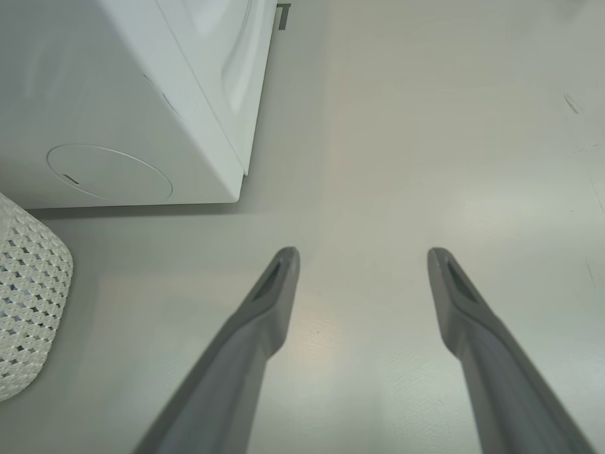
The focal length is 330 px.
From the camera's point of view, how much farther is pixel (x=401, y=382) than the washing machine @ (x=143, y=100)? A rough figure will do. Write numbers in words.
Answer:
fifty-three millimetres
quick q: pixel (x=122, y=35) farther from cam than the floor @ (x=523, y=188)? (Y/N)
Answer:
N
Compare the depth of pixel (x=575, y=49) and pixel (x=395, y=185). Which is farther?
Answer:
pixel (x=575, y=49)
